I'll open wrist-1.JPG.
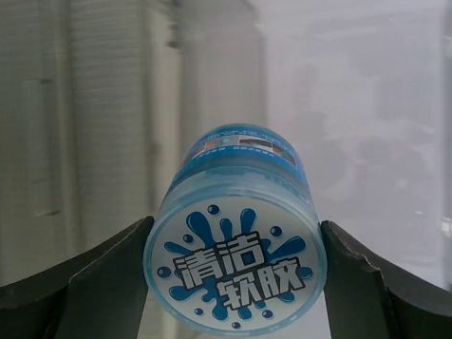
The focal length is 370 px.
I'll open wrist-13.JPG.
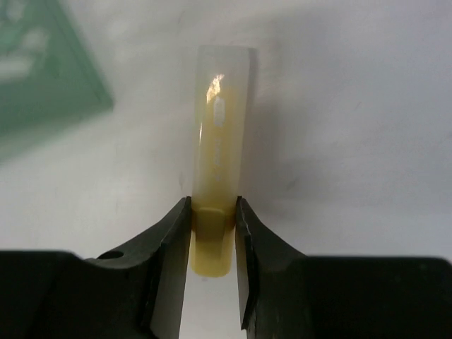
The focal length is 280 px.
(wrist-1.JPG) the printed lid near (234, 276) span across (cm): 6
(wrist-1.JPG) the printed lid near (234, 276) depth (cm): 13
